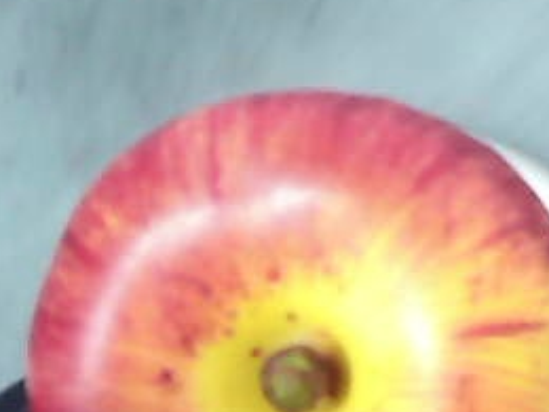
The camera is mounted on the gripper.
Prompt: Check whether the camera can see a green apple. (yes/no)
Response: no

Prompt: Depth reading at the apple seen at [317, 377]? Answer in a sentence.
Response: Along the camera's viewing axis, the apple seen at [317, 377] is 9.7 cm out.

